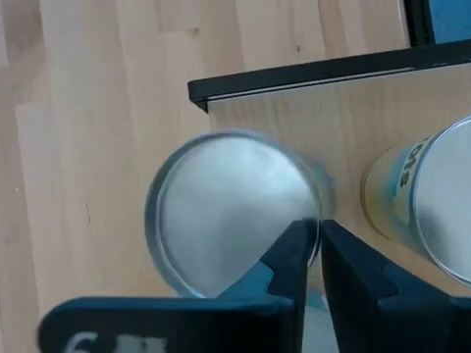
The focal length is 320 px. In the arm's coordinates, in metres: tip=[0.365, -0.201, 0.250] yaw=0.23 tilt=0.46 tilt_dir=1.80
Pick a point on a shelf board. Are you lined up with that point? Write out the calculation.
Shelf board: at (407, 108)
Spot straight below the gripper: (291, 220)
Error right in the image: about 0.076 m
Error up in the image: about 0.079 m
Image right, in the arm's axes = (cos(yaw), sin(yaw)) = (cos(0.23), sin(0.23)) = (0.974, 0.228)
Image up, in the arm's axes = (-sin(yaw), cos(yaw)) = (-0.228, 0.974)
Move = error right * image right + error up * image up = 0.076 * (0.974, 0.228) + 0.079 * (-0.228, 0.974) = (0.056, 0.094) m
Target = tip + move = (0.365, -0.201) + (0.056, 0.094) = (0.421, -0.107) m
Distance to move = sqrt(0.056^2 + 0.094^2) = 0.109 m
Lined up (within 0.02 m)? 0.109 >= 0.02, so no
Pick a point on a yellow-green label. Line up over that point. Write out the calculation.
Yellow-green label: at (389, 194)
Spot straight below the gripper: (291, 220)
Error right in the image: about 0.043 m
Error up in the image: about 0.017 m
Image right, in the arm's axes = (cos(yaw), sin(yaw)) = (cos(0.23), sin(0.23)) = (0.974, 0.228)
Image up, in the arm's axes = (-sin(yaw), cos(yaw)) = (-0.228, 0.974)
Move = error right * image right + error up * image up = 0.043 * (0.974, 0.228) + 0.017 * (-0.228, 0.974) = (0.038, 0.026) m
Target = tip + move = (0.365, -0.201) + (0.038, 0.026) = (0.403, -0.175) m
Distance to move = sqrt(0.038^2 + 0.026^2) = 0.046 m
Lined up before moving (within 0.02 m)? 0.046 >= 0.02, so no
